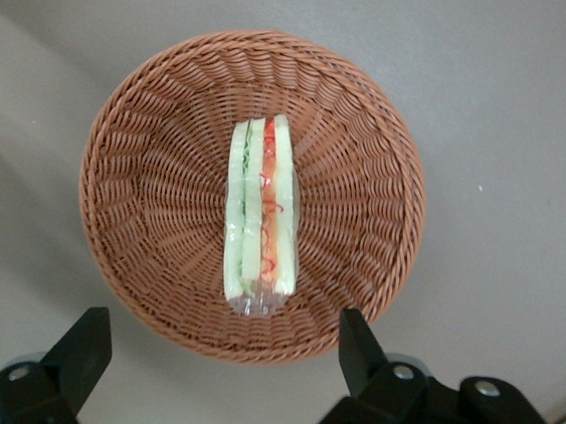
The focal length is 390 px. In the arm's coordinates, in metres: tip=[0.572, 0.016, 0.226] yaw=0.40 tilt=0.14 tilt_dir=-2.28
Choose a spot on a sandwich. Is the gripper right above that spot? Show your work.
Sandwich: pixel (260, 215)
Going straight down, the gripper lands at: (259, 225)
Error right in the picture ≈ 0.000 m
Error up in the picture ≈ 0.005 m
Picture right, in the arm's axes = (cos(yaw), sin(yaw)) = (cos(0.40), sin(0.40)) = (0.921, 0.389)
Picture up, in the arm's axes = (-sin(yaw), cos(yaw)) = (-0.389, 0.921)
Move = error right * picture right + error up * picture up = 0.000 * (0.921, 0.389) + 0.005 * (-0.389, 0.921) = (-0.002, 0.005) m
New position = tip + move = (0.572, 0.016) + (-0.002, 0.005) = (0.570, 0.021) m
Distance to move = sqrt((-0.002)^2 + 0.005^2) = 0.005 m
Lined up (within 0.02 m)? 0.005 < 0.02, so yes
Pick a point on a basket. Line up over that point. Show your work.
Basket: pixel (134, 194)
Going straight down, the gripper lands at: (259, 225)
Error right in the picture ≈ -0.132 m
Error up in the picture ≈ -0.002 m
Picture right, in the arm's axes = (cos(yaw), sin(yaw)) = (cos(0.40), sin(0.40)) = (0.921, 0.389)
Picture up, in the arm's axes = (-sin(yaw), cos(yaw)) = (-0.389, 0.921)
Move = error right * picture right + error up * picture up = -0.132 * (0.921, 0.389) + (-0.002) * (-0.389, 0.921) = (-0.121, -0.053) m
New position = tip + move = (0.572, 0.016) + (-0.121, -0.053) = (0.451, -0.037) m
Distance to move = sqrt((-0.121)^2 + (-0.053)^2) = 0.132 m
Lined up before moving (within 0.02 m)? 0.132 >= 0.02, so no
